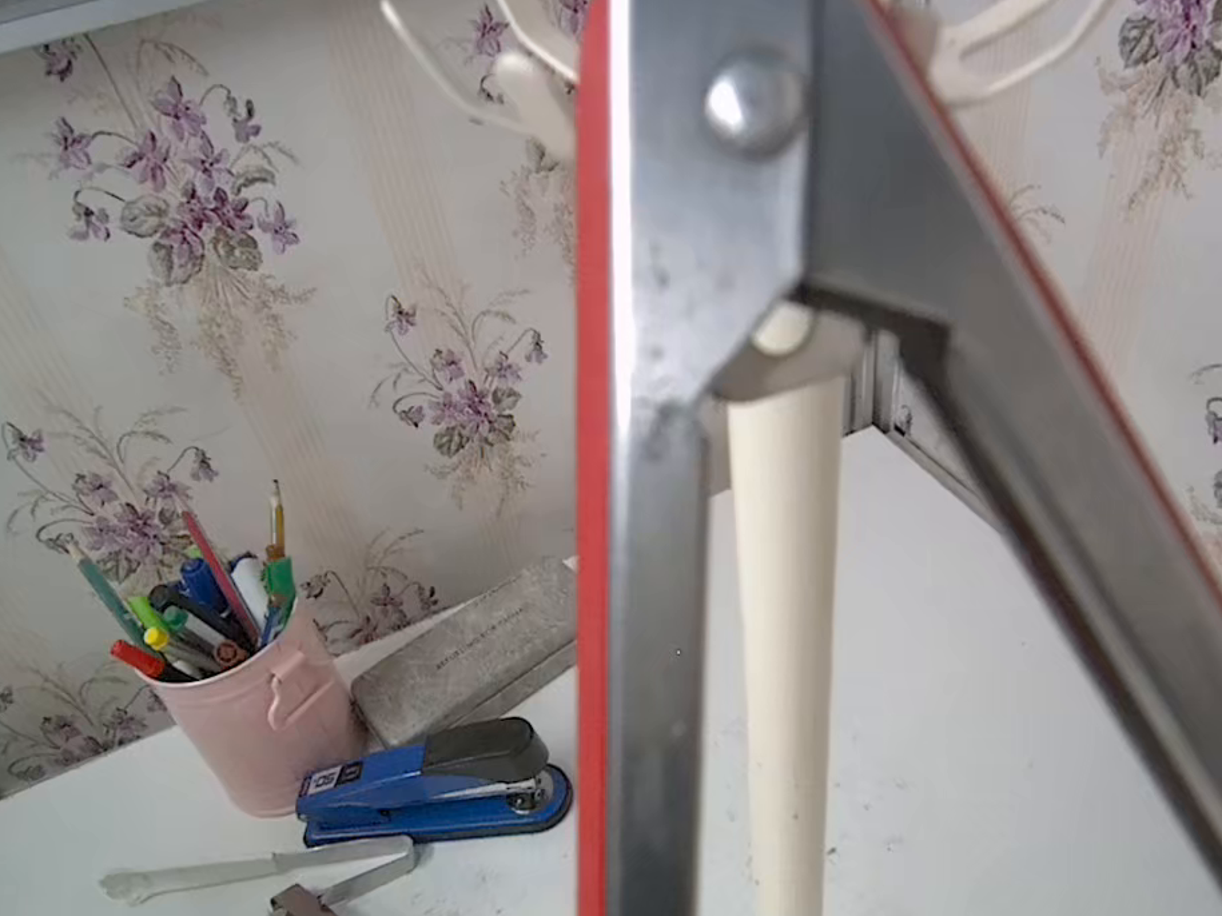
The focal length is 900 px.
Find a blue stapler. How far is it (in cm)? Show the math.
Position in the image: (470, 784)
Edge pixels: (428, 740), (438, 839)
Size in the image = sqrt((438 - 428)^2 + (839 - 740)^2) = 100 px
Physical size: about 5.8 cm
Distance from the camera = focal length * physical size / size in the image = 900 * 5.8 / 100 = 52.2 cm
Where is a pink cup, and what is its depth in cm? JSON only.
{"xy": [266, 717], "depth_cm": 49.8}
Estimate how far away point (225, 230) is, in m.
0.52
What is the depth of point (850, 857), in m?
0.48
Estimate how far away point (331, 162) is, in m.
0.52
